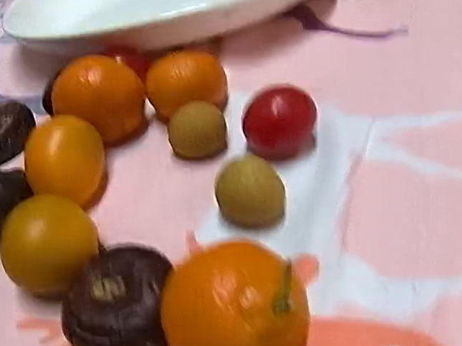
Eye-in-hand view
the red cherry tomato seen at (280, 116) measured width: 3.0 cm
the orange seen at (236, 315) distance from the red cherry tomato seen at (280, 116): 9.6 cm
lens-to-orange seen at (236, 315) distance: 10.6 cm
depth to the red cherry tomato seen at (280, 116): 17.1 cm
